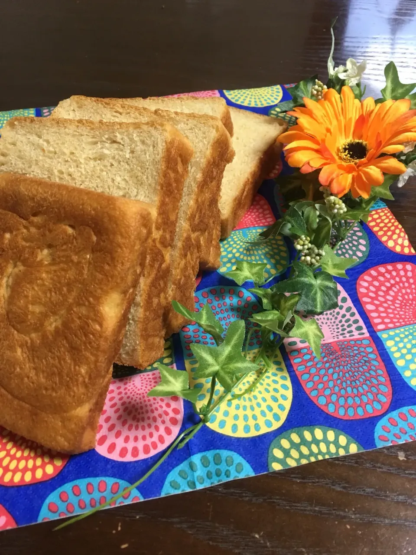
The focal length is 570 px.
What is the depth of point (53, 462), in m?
0.25
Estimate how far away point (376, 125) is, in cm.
31.0
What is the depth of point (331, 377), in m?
0.28
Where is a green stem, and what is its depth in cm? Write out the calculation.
Location: (134, 484)
Opposite edges: (53, 530), (202, 423)
Size in the image = √((202 − 53)² + (530 − 423)²) = 183 px
Real size ≈ 8.0 cm
Depth = focal length × real size / size in the image = 570 × 8.0 / 183 = 24.9 cm
